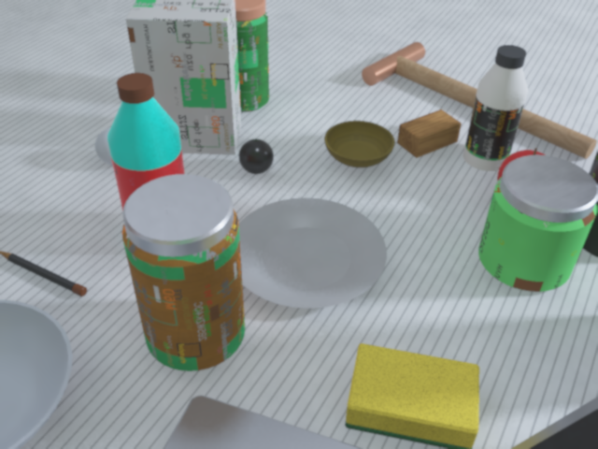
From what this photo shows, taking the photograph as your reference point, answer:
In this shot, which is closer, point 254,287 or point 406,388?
point 406,388

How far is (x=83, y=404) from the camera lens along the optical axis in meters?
0.518

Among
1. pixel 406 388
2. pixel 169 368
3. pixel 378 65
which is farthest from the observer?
pixel 378 65

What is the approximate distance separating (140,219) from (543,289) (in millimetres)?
372

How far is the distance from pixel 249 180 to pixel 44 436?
13.71 inches

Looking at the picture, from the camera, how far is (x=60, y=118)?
0.827 metres

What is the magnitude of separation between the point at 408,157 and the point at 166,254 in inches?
15.84

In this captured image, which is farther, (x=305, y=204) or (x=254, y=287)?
(x=305, y=204)

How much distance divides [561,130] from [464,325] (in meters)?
0.324

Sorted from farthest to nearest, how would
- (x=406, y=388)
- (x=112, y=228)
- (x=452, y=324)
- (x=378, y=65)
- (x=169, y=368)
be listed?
(x=378, y=65) > (x=112, y=228) > (x=452, y=324) > (x=169, y=368) > (x=406, y=388)

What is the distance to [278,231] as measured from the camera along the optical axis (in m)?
0.666

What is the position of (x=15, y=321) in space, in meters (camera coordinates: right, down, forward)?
(-0.235, 0.080, 0.544)

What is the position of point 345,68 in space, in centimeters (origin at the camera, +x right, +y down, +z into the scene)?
(6.6, -22.2, 93.4)

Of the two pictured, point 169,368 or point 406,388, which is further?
point 169,368

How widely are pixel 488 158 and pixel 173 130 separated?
36.5 cm

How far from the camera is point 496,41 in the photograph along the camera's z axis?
100.6cm

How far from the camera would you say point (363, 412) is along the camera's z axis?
19.14 inches

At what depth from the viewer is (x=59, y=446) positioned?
0.491 metres

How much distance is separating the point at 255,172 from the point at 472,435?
374mm

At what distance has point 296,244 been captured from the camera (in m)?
0.653

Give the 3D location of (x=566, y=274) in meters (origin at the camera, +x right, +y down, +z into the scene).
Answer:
(0.247, 0.046, 0.604)

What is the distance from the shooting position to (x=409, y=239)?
667 mm

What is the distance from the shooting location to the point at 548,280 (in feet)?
1.961
